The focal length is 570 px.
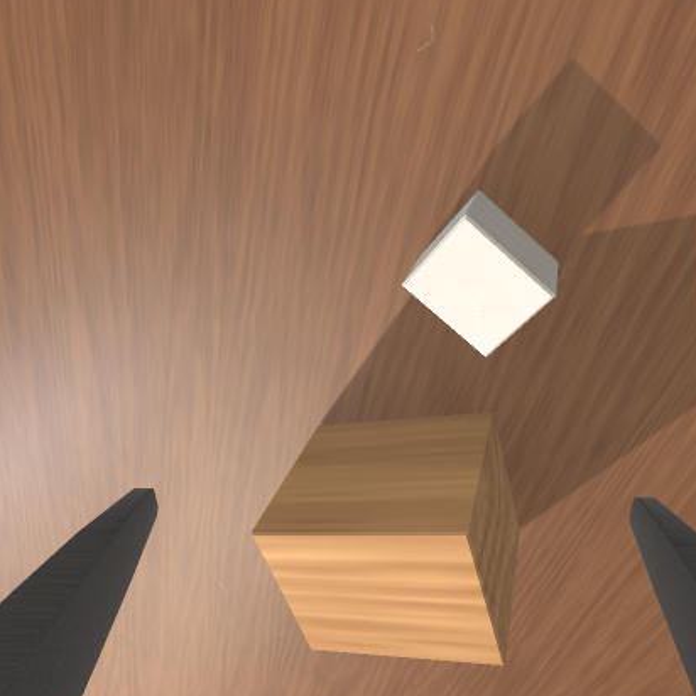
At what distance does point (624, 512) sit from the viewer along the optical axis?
6.78 inches

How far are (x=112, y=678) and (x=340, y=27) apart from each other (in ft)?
1.224

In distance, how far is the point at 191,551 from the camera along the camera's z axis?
25.6 centimetres

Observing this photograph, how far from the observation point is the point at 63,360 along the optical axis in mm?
222

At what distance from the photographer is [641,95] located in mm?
121

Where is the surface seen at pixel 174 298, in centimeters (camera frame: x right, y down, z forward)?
(-5.5, -1.6, 19.0)

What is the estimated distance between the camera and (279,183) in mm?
158

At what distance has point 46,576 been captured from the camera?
91mm

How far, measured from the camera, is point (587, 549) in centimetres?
18.4

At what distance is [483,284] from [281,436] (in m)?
0.104

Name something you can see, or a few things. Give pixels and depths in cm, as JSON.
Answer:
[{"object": "block", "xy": [483, 276], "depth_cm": 12.8}]

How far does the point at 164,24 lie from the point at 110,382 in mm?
124

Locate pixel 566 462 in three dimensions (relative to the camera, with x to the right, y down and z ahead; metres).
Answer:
(0.067, 0.035, 0.170)

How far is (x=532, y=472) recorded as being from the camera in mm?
176
